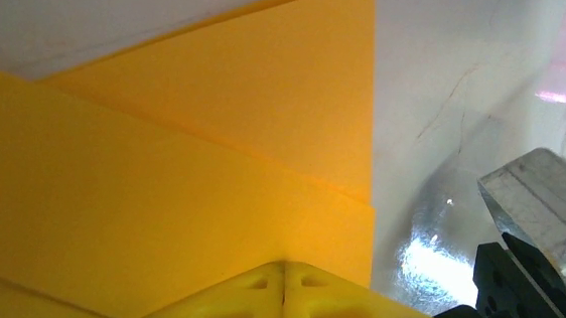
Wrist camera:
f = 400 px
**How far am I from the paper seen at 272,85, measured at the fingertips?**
4.9 cm.

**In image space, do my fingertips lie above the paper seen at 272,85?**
No.

